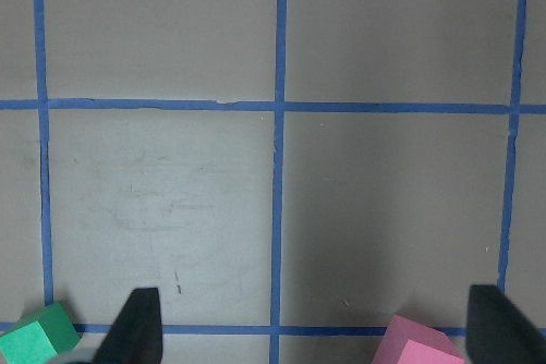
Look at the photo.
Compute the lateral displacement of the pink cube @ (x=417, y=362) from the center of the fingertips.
115 mm right, approximately.
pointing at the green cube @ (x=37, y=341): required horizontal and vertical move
Move 246 mm left and 186 mm down to align with the green cube @ (x=37, y=341).
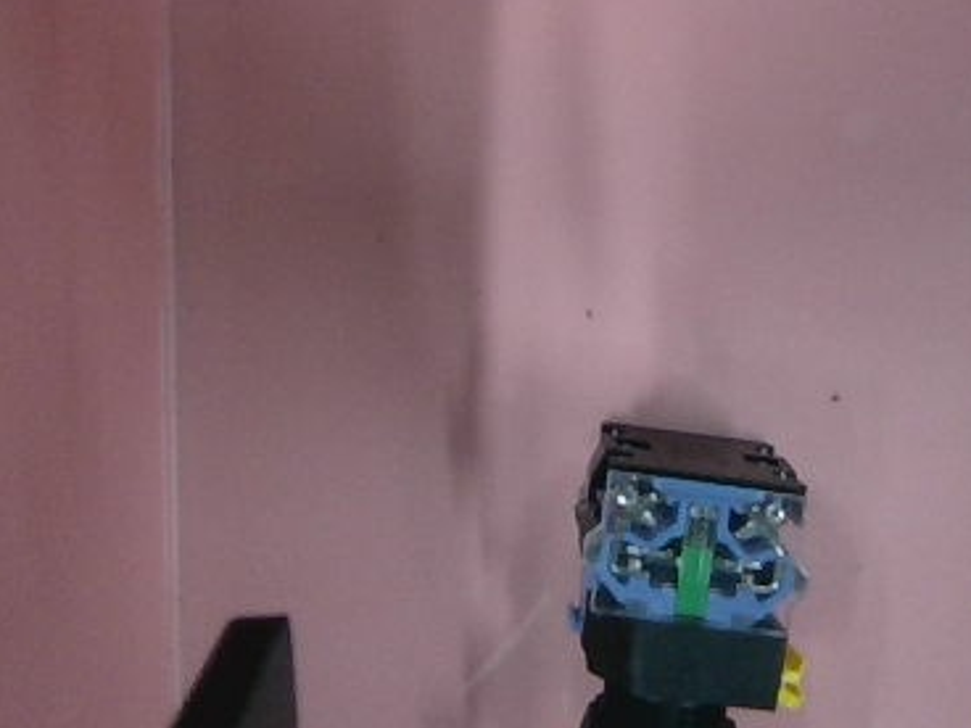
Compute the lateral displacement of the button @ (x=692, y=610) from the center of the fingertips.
11 mm right, approximately.
